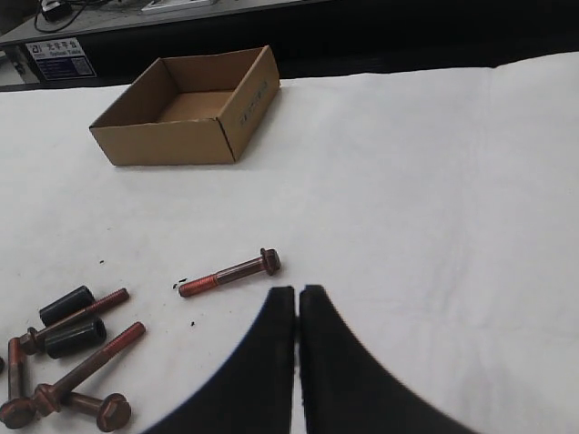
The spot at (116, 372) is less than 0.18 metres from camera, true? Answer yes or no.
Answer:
No
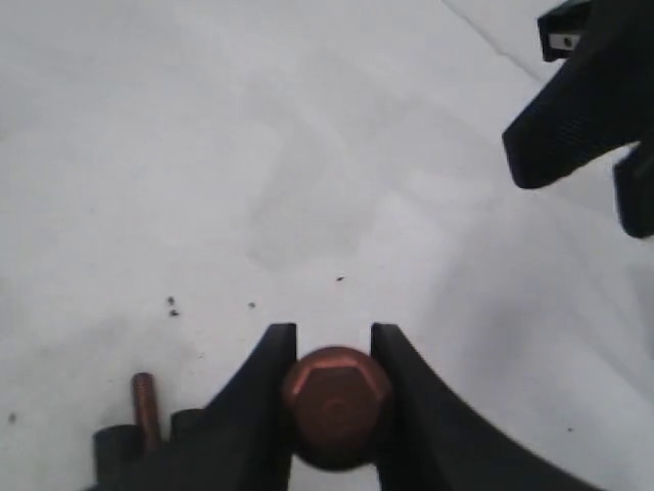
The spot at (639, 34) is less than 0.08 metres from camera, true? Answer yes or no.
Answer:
No
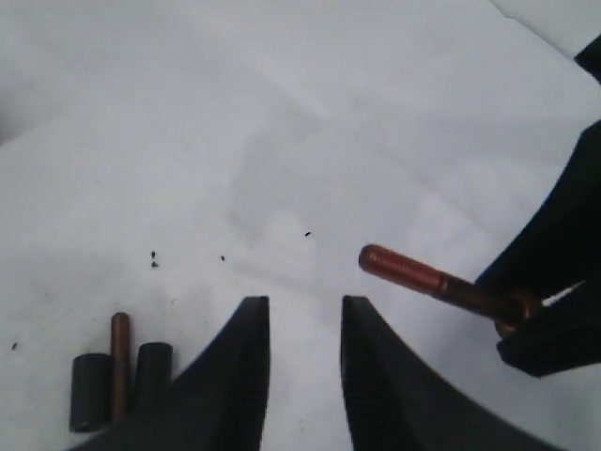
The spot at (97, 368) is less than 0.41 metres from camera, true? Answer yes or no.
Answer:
Yes
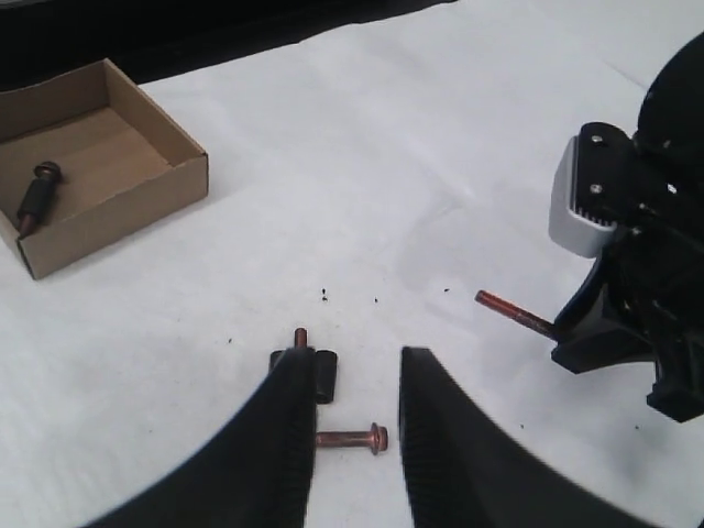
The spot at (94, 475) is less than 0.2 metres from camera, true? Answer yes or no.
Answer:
No
